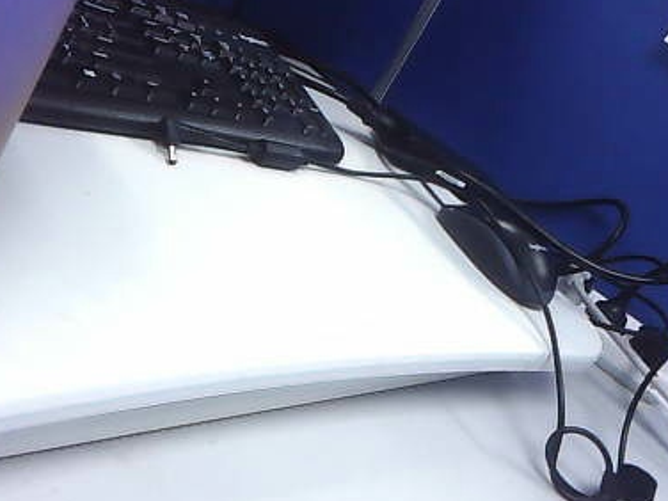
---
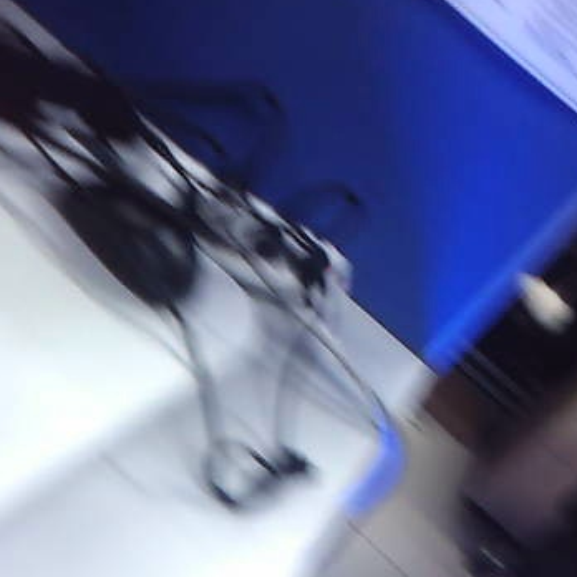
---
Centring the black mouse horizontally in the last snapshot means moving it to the right.
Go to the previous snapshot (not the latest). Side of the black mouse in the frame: right.
